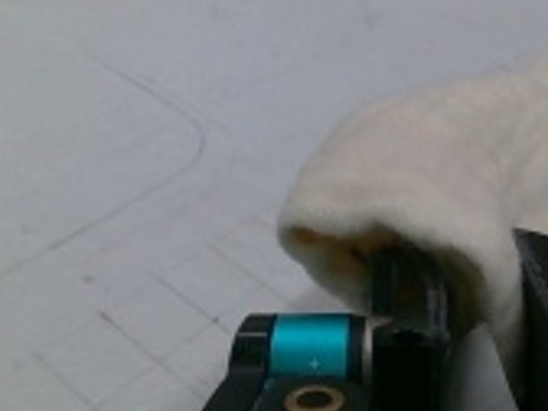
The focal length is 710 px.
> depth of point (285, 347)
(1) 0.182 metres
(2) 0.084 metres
(2) 0.084 metres
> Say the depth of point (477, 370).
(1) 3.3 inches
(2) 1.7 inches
(1) 3.3 inches
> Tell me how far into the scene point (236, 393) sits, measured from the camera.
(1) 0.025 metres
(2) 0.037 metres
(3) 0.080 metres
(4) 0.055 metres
(3) 0.080 metres
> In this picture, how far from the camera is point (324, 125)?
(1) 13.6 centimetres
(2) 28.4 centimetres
(2) 28.4 centimetres
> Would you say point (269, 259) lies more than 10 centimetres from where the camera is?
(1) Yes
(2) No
(1) Yes
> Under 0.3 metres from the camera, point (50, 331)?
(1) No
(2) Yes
(2) Yes
